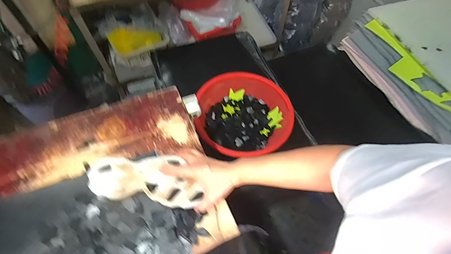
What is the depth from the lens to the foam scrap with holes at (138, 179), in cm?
51.4
